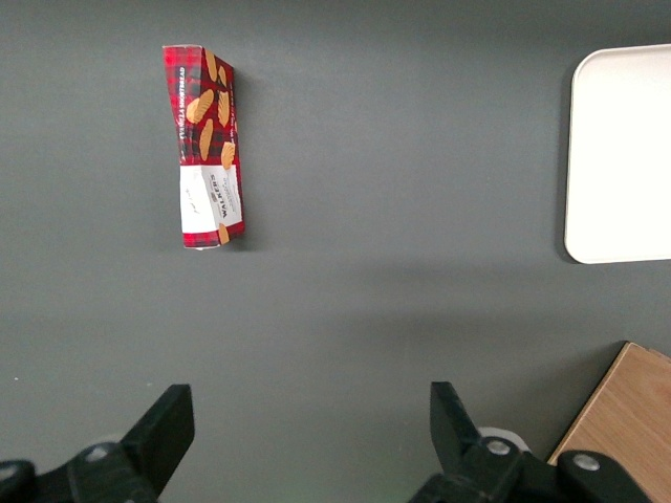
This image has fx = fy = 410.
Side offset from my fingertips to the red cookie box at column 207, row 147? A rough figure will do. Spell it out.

Left thirteen centimetres.

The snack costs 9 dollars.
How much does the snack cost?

The snack costs 9 dollars.

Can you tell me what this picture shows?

A black robot gripper reaches over a grey surface holding a red plaid package, a pale rounded-corner tray and part of a brown wooden object.

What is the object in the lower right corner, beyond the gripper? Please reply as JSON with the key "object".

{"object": "a light brown wooden item with a flat top, only partly in view"}

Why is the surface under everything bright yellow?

It isn't yellow; the surface is grey.

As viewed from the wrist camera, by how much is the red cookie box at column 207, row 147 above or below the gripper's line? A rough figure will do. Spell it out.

Up thirteen centimetres.

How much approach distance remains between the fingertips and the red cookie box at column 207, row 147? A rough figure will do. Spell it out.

Thirty-two centimetres.

